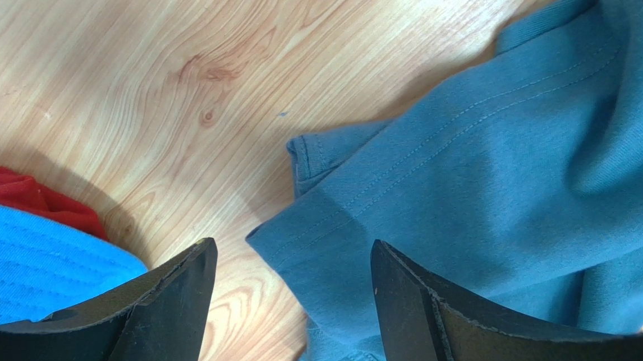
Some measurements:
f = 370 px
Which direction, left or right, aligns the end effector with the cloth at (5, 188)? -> It's left for the cloth at (5, 188).
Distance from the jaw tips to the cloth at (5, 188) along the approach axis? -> Around 1.9 cm forward.
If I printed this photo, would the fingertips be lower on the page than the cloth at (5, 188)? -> Yes.
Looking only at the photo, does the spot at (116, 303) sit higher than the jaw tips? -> No.
